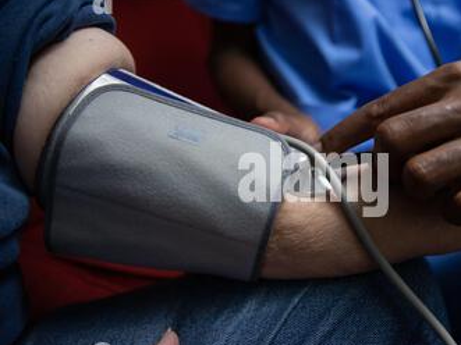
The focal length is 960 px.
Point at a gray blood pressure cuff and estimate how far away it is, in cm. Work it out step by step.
Location: (155, 182)
Opposite edges: (46, 149), (272, 216)
Size in pixels = sqrt((272 - 46)**2 + (216 - 149)**2) = 236 px
Real size ~ 14.0 cm
Distance from the camera = focal length * real size / size in pixels = 960 * 14.0 / 236 = 56.9 cm
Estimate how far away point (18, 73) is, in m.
0.56
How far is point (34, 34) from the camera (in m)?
0.56
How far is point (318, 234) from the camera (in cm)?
60.0
